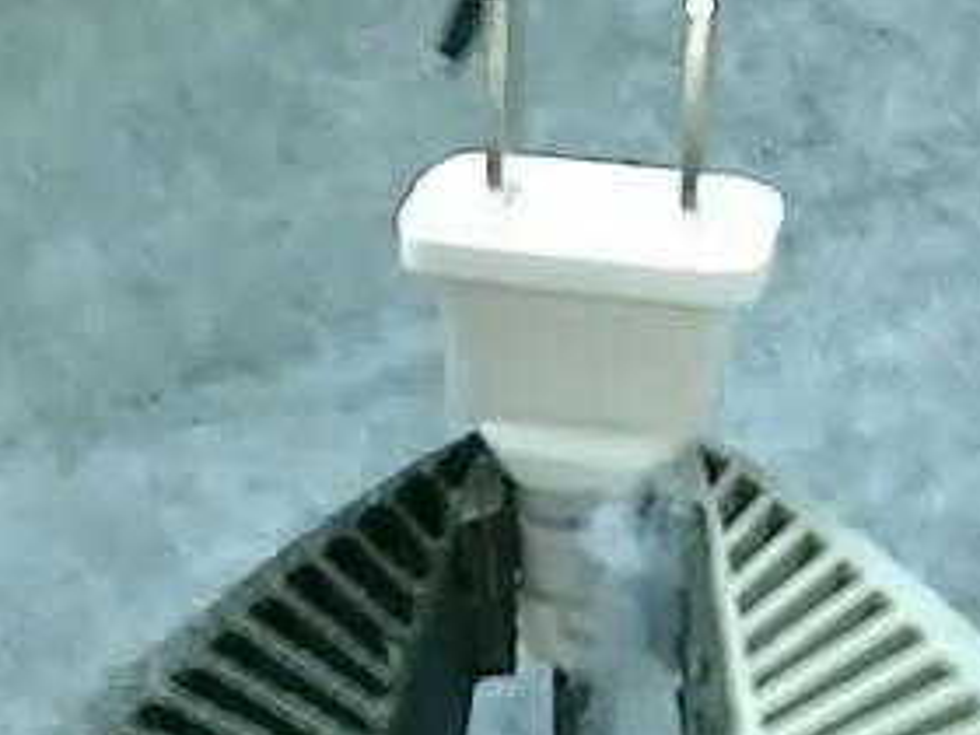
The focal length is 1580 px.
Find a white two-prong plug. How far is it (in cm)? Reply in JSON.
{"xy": [600, 281], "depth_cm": 11.0}
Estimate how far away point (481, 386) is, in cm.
11.8
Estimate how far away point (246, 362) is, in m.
0.231
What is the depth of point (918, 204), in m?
0.198
